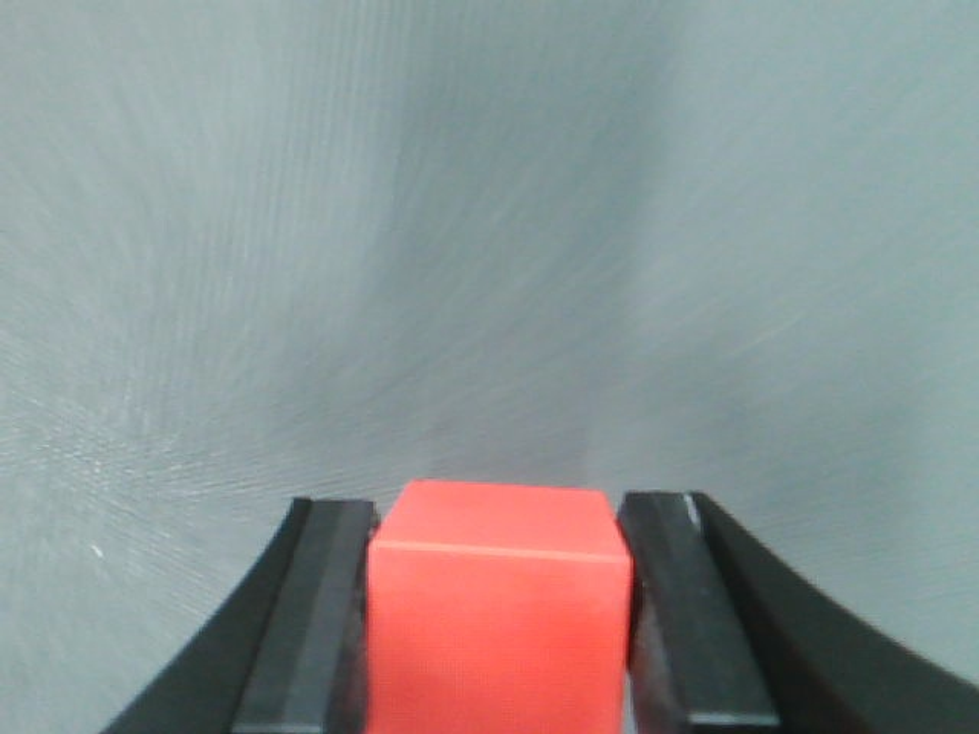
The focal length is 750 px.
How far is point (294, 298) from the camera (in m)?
0.163
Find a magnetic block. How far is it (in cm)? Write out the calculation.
Position in the image: (500, 581)
Opposite edges: (367, 607), (629, 607)
Apparent size = 629 - 367 = 262 px
Real size ≈ 3.3 cm
Distance from the camera = focal length × real size / apparent size = 750 × 3.3 / 262 = 9.4 cm
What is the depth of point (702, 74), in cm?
15.7
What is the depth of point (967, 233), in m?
0.166
